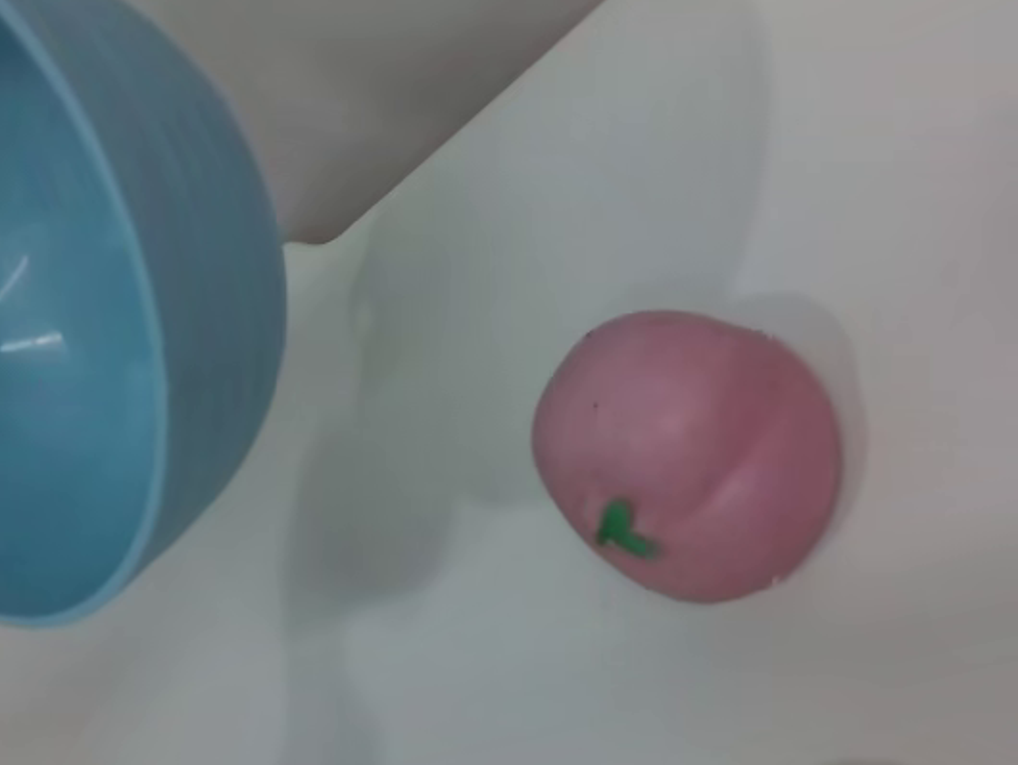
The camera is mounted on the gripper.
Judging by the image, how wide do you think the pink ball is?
2.5 in
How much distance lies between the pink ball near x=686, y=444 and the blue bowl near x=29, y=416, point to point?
7.4 in
